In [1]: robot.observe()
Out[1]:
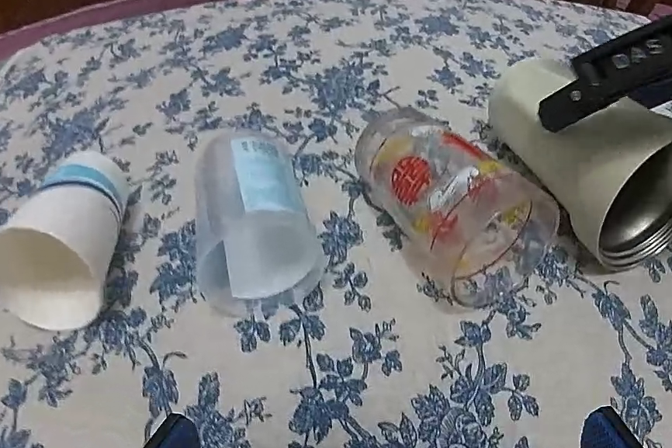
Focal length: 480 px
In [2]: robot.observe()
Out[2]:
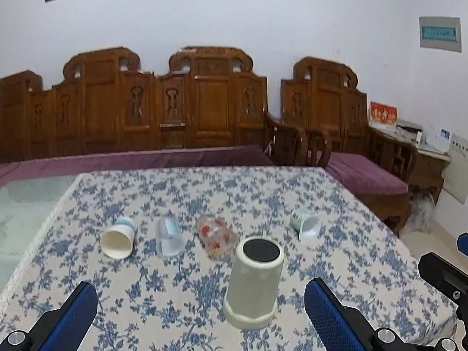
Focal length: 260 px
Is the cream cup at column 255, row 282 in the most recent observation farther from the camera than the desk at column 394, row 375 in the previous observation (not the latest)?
yep
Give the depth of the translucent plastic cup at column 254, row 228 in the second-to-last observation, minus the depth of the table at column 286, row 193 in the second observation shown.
-61 cm
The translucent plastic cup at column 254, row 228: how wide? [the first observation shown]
5 cm
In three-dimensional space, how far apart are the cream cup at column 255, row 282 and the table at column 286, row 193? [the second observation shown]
53 cm
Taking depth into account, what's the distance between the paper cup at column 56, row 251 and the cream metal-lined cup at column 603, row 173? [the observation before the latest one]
27 cm
